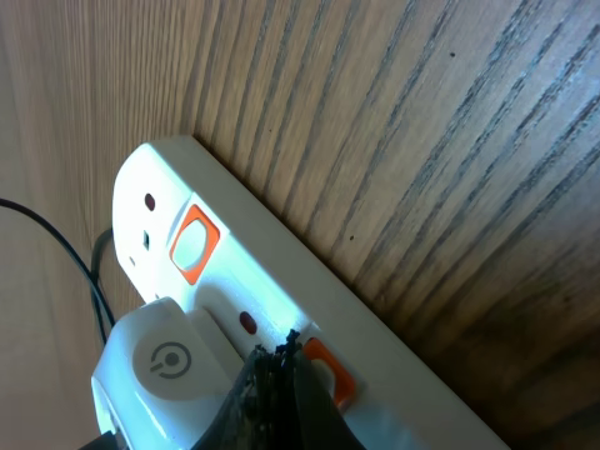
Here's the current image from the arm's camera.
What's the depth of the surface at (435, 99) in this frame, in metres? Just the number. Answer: 0.080
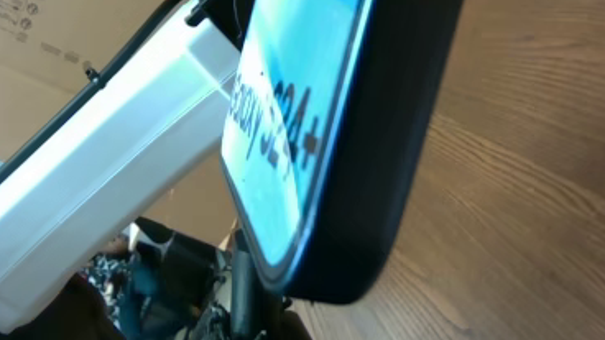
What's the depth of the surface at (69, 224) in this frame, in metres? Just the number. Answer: 0.253
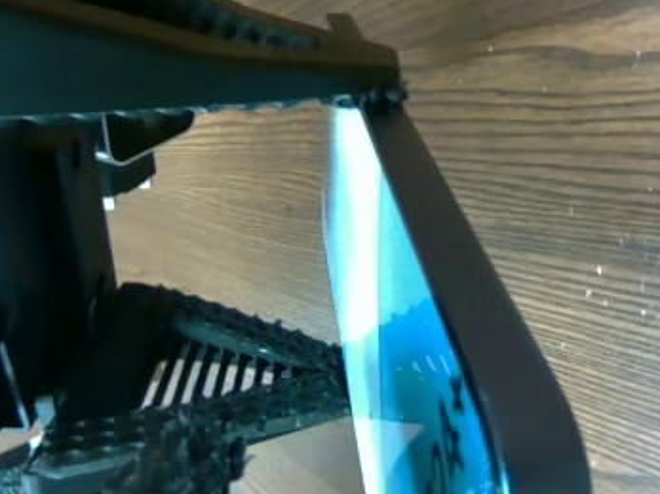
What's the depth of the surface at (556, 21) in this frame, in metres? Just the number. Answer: 0.196
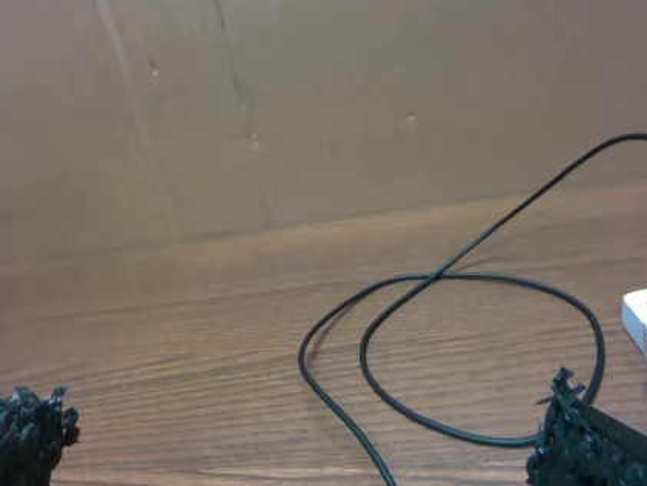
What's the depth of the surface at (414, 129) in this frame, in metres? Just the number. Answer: 0.583
